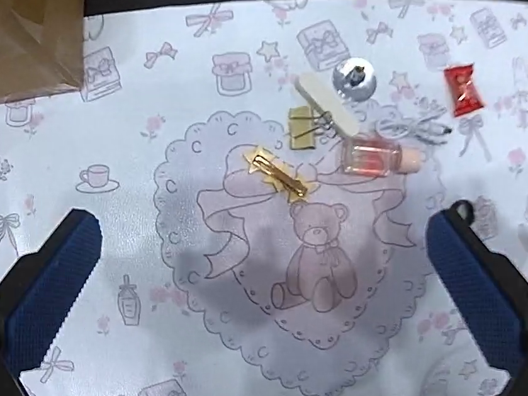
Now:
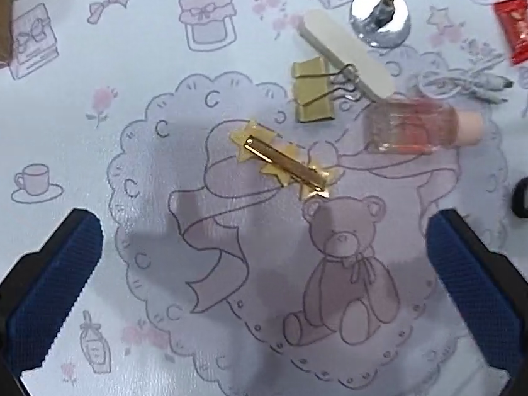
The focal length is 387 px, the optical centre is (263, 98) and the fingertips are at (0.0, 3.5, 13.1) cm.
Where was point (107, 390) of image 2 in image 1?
[133, 340]
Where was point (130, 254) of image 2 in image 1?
[165, 233]
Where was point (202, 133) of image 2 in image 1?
[224, 151]
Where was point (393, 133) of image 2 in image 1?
[356, 160]
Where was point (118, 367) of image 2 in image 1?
[145, 321]
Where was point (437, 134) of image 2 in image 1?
[388, 163]
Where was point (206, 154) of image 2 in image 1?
[226, 166]
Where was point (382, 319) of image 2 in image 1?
[343, 295]
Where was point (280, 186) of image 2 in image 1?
[275, 191]
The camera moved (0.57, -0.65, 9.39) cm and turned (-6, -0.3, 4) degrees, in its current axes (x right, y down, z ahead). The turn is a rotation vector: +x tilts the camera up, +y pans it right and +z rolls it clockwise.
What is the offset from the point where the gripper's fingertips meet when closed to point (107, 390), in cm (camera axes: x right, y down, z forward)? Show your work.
Same point in image 1: (133, 340)
Lens distortion: too large to triangulate
Estimated depth ≈ 16.2 cm
Right of the camera ≈ -9.0 cm
Down from the camera ≈ 16.8 cm
Offset = (right, down, depth) - fingertips = (-9.0, 16.8, 16.2) - (0.0, 3.5, 13.1) = (-9.0, 13.3, 3.1) cm
Between the fingers? no
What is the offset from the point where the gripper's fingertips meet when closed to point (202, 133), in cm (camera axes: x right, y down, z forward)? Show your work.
Same point in image 1: (224, 151)
Lens distortion: small
With the camera's turn undone = (224, 151) rotated by (6, 0.3, -4) degrees = (229, 113)
Shift in x = 229 - 202 = 27 px
Pixels from centre = 229 - 263 = -34 px
Depth = (focal length × move right - pixels from centre × move ahead) / shift = (387 × 0.57 - (-34) × 9.39) / 27 = (220.59 - (-319.26)) / 27 = 539.85 / 27 = 20.0 cm
Right of the camera = (x - centre x) × depth / focal length = (202 - 263) × 20.0 / 387 = -3.2 cm
Down from the camera = (y - centre y) × depth / focal length = (133 - 98) × 20.0 / 387 = 1.8 cm
Offset = (right, down, depth) - fingertips = (-3.2, 1.8, 20.0) - (0.0, 3.5, 13.1) = (-3.2, -1.7, 6.9) cm
Between the fingers? no
